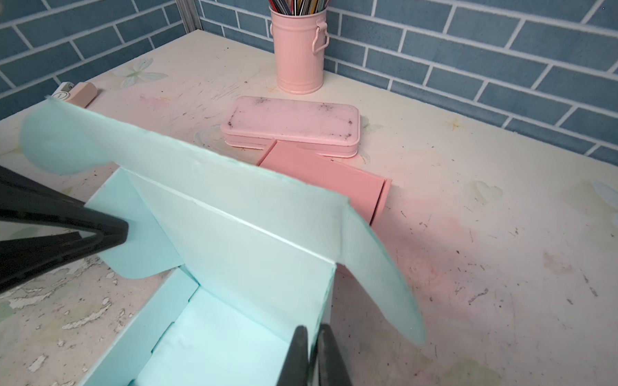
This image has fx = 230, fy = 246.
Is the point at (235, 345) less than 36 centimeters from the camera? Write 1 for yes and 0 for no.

1

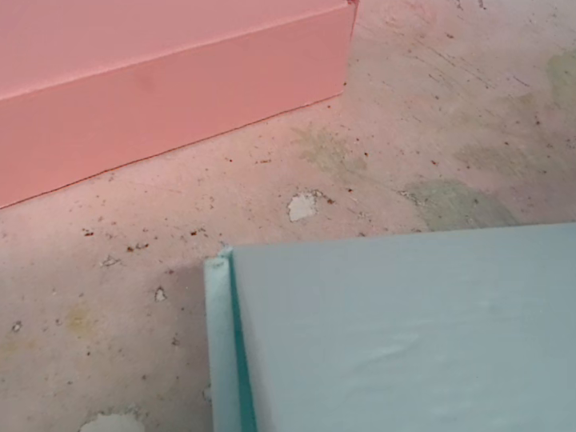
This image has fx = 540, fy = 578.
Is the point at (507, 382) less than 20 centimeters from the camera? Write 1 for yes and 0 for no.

1

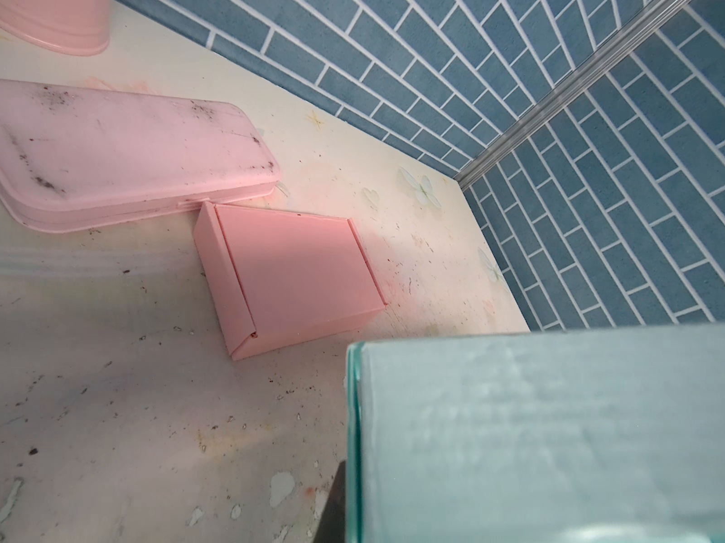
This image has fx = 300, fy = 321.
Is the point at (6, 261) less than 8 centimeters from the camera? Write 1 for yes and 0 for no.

0

